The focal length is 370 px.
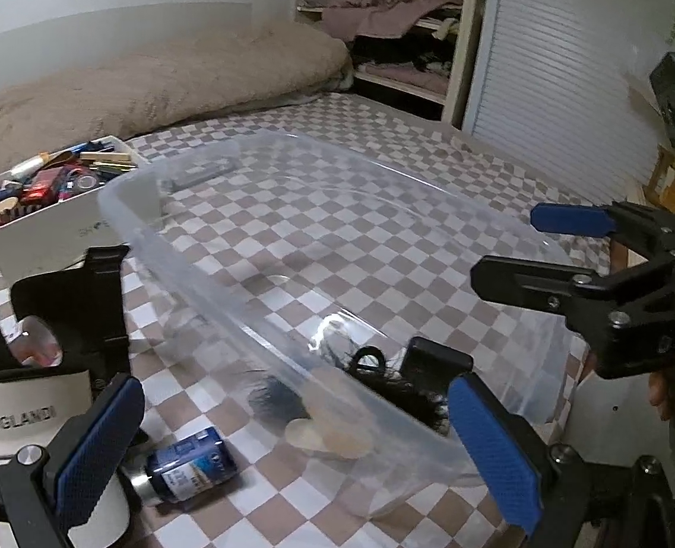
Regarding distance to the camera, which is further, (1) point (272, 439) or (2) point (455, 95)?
(2) point (455, 95)

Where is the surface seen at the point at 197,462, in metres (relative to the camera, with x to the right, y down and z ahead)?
(-0.112, 0.158, 0.258)

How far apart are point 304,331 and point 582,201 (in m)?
0.90

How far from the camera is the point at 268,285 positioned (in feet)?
1.67

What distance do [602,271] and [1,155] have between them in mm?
1405

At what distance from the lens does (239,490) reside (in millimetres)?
284

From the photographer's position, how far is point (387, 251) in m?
0.60

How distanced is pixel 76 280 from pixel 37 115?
2.471ft

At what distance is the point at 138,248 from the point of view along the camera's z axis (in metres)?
0.23

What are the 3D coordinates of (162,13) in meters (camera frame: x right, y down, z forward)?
(-0.577, -0.920, 0.925)

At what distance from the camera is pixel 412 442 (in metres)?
0.14

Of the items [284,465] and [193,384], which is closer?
[284,465]

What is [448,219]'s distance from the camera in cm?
35.7

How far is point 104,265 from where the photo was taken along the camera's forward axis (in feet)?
0.89

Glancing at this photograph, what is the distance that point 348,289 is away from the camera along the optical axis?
0.52 meters

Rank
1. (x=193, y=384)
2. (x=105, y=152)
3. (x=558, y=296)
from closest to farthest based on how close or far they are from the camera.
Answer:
(x=558, y=296), (x=193, y=384), (x=105, y=152)

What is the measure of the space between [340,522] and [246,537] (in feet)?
0.28

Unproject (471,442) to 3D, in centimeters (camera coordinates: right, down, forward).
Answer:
(4.0, 4.9, 9.4)

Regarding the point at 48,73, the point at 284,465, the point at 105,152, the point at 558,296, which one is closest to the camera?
the point at 558,296

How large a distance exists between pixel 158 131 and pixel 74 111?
0.26 meters

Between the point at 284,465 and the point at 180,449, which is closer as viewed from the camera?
the point at 180,449

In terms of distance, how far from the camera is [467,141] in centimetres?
105.8

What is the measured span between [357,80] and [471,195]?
0.83 metres
